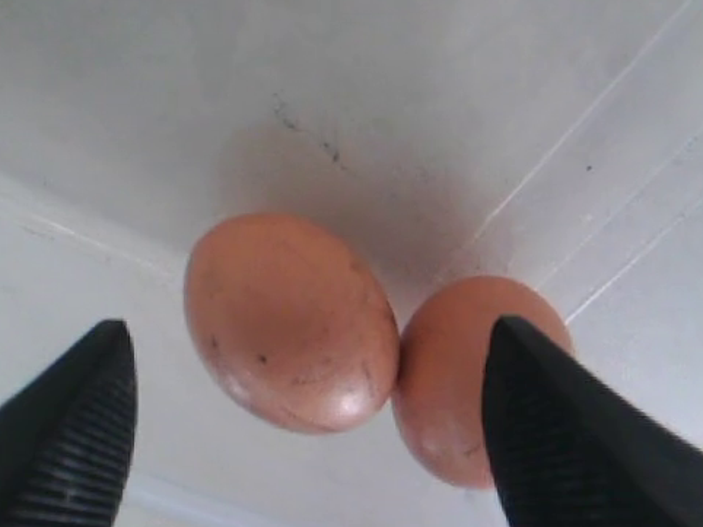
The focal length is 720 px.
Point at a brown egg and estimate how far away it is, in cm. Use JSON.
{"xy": [444, 343], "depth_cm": 15.3}
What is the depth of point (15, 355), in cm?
20.9
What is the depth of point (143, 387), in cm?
21.7
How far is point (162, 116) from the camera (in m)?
0.169
